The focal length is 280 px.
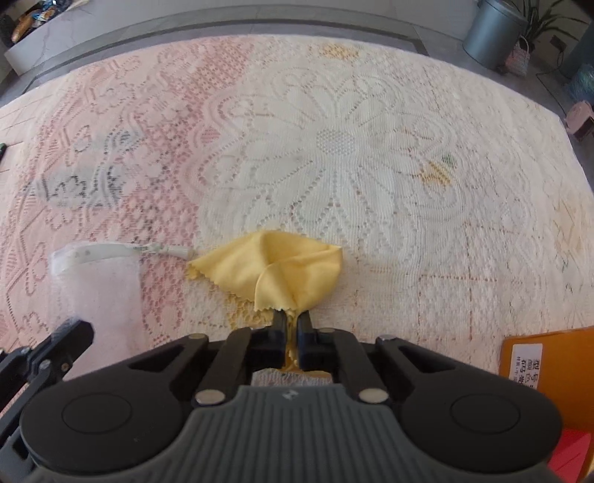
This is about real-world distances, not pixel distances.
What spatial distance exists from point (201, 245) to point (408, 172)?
175 millimetres

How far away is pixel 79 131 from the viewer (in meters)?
0.23

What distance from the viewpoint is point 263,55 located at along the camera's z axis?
25.8 centimetres

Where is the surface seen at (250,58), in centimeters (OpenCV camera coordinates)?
(-4.8, -21.4, 25.6)

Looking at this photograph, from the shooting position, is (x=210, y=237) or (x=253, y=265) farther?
(x=210, y=237)

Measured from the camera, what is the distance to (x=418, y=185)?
21.0 centimetres

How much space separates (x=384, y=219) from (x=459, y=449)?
0.583 feet

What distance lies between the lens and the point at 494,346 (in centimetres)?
17.1

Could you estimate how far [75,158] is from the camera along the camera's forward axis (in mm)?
215

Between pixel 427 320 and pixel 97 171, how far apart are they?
0.31m

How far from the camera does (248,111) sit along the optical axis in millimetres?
228

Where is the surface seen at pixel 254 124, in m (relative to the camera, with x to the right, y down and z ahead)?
(-0.034, -0.109, 0.223)

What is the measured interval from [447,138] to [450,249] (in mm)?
118

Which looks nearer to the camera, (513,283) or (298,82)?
(513,283)

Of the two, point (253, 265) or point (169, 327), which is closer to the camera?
point (253, 265)

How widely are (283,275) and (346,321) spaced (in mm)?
65

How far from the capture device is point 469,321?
17.8 centimetres

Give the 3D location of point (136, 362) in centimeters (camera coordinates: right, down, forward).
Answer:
(-4.5, 3.2, 6.6)

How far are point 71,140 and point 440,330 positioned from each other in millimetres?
406

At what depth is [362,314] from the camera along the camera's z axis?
179mm

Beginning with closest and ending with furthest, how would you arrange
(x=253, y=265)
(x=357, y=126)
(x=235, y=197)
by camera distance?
(x=253, y=265) → (x=235, y=197) → (x=357, y=126)

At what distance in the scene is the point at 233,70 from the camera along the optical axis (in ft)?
0.82

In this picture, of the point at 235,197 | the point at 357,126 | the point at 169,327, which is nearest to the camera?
the point at 169,327
